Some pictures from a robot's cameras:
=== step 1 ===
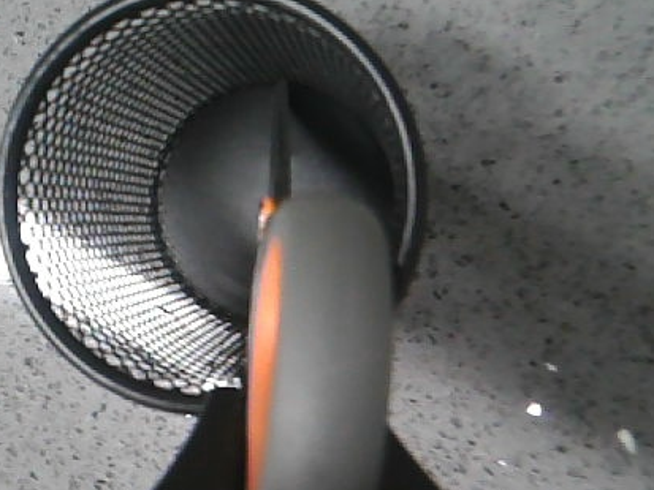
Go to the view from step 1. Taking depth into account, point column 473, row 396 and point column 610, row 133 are 93 millimetres apart.
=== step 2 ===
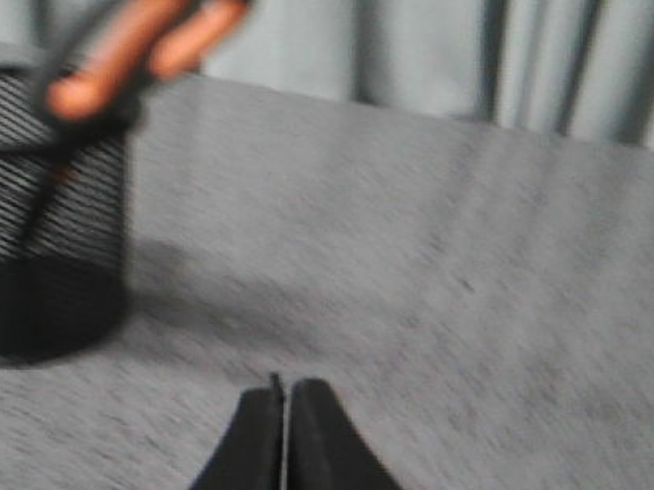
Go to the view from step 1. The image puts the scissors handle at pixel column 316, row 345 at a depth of 59 millimetres.
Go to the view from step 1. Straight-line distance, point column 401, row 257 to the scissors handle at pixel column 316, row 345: 84 millimetres.
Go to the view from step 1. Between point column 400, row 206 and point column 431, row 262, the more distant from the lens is point column 431, row 262.
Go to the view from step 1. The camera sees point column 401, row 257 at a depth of 142 millimetres.
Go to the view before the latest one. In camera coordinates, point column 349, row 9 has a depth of 252 millimetres.
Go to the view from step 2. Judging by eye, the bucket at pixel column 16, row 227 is 269 millimetres from the camera.
